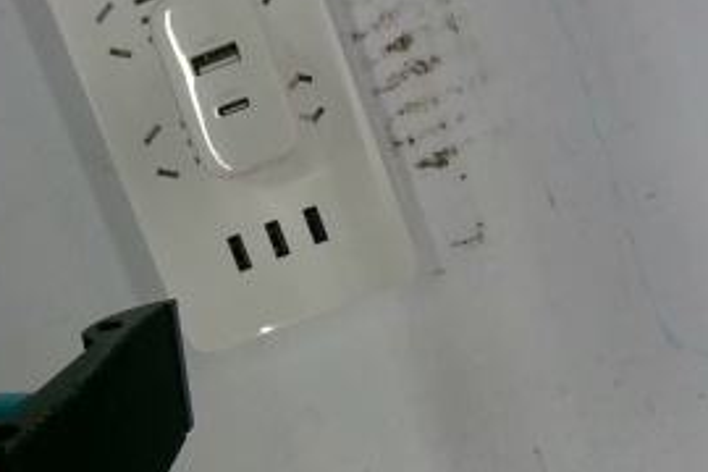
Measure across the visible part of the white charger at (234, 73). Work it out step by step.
Physical size: about 3.3 cm
Opposite edges: (175, 94), (272, 61)
Apparent size = sqrt((272 - 175)^2 + (94 - 61)^2) = 102 px
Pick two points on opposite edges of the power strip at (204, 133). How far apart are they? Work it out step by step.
Physical size: about 8.5 cm
Opposite edges: (116, 166), (353, 79)
Apparent size = sqrt((353 - 116)^2 + (166 - 79)^2) = 252 px
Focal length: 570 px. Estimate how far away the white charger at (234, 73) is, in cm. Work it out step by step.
Depth = focal length * physical size / apparent size = 570 * 3.3 / 102 = 18.4 cm
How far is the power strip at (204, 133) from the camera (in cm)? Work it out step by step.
Depth = focal length * physical size / apparent size = 570 * 8.5 / 252 = 19.2 cm
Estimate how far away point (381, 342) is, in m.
0.228
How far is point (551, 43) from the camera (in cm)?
21.5
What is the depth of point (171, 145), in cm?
19.1
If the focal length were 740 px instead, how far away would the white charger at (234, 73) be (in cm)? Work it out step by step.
Depth = focal length * physical size / apparent size = 740 * 3.3 / 102 = 23.9 cm
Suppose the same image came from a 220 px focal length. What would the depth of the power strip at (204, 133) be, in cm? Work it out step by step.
Depth = focal length * physical size / apparent size = 220 * 8.5 / 252 = 7.4 cm
